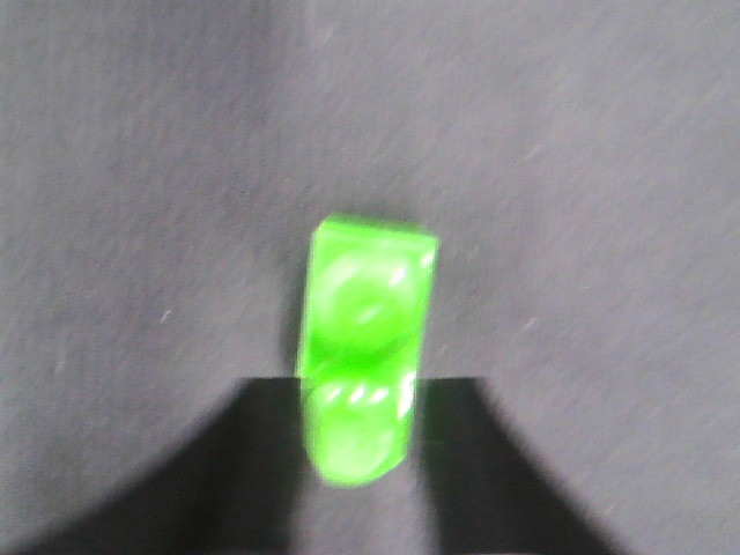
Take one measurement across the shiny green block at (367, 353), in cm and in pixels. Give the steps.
Physical size ≈ 3.1 cm
Edges: (300, 344), (418, 361)
Apparent size = sqrt((418 - 300)^2 + (361 - 344)^2) = 119 px
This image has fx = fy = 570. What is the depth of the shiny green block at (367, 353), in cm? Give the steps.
Distance from the camera = focal length * physical size / apparent size = 570 * 3.1 / 119 = 14.8 cm
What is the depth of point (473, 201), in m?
0.17
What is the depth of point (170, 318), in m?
0.18
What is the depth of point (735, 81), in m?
0.16
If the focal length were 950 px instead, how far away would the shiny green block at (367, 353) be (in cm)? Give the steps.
Distance from the camera = focal length * physical size / apparent size = 950 * 3.1 / 119 = 24.7 cm
